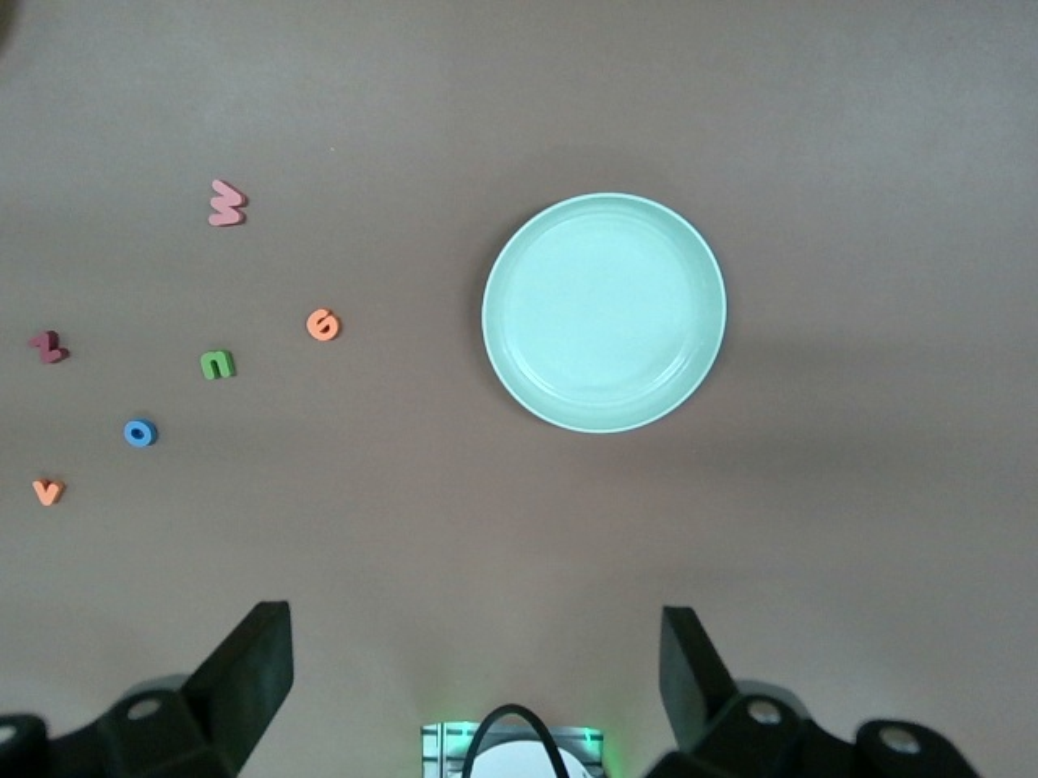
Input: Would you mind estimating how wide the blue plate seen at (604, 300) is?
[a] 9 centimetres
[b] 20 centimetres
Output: [b]
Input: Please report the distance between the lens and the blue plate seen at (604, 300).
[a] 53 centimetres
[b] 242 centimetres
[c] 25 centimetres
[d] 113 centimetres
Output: [a]
